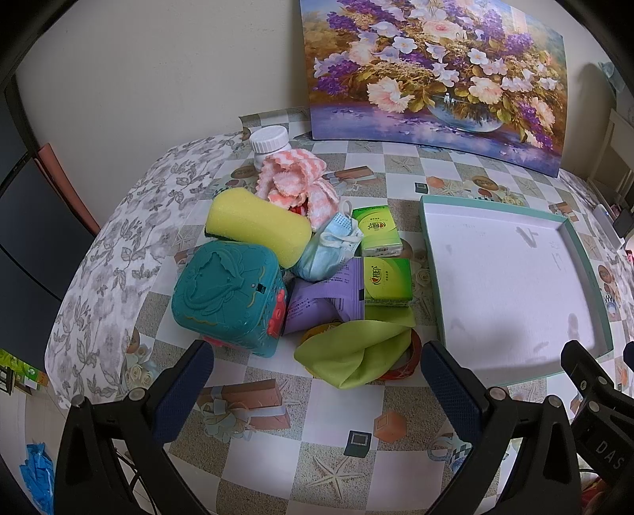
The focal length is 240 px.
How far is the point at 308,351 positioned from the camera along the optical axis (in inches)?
7.18

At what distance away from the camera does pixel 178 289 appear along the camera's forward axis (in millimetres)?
173

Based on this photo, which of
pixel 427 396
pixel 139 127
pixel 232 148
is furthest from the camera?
pixel 139 127

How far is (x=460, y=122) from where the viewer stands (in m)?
0.341

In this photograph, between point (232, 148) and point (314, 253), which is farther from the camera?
point (232, 148)

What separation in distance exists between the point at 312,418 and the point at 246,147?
0.518 m

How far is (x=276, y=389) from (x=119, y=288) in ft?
1.015

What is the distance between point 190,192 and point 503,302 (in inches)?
20.71

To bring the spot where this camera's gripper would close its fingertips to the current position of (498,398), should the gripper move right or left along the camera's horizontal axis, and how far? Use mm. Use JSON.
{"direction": "right", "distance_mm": 64}

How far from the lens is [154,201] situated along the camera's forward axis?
1.369ft

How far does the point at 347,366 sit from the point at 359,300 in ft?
0.170

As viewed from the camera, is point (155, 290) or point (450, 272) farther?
point (155, 290)

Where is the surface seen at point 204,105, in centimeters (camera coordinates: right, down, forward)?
(-29.8, -44.6, 48.5)

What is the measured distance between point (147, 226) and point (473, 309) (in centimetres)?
52.4

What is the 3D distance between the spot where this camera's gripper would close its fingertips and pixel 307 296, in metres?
0.074

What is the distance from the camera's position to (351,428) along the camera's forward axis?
17.7 cm

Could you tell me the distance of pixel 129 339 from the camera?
0.248 metres

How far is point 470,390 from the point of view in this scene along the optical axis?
6.6 centimetres

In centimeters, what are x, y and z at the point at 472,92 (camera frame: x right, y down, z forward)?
(29.6, -34.2, 29.1)

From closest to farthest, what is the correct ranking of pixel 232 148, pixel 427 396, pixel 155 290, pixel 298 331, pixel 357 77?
pixel 427 396 → pixel 298 331 → pixel 155 290 → pixel 357 77 → pixel 232 148

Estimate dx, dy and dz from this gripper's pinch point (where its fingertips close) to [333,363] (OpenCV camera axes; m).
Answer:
(0.013, 0.032, 0.040)

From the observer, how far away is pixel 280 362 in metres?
0.220

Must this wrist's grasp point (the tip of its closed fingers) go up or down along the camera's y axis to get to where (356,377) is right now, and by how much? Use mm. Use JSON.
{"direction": "down", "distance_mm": 46}

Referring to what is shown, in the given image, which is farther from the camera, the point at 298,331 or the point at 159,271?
the point at 159,271

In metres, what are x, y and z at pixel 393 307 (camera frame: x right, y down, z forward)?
(0.076, 0.034, 0.227)

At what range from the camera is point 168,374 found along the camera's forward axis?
74 millimetres

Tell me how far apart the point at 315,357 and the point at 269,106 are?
57.4 centimetres
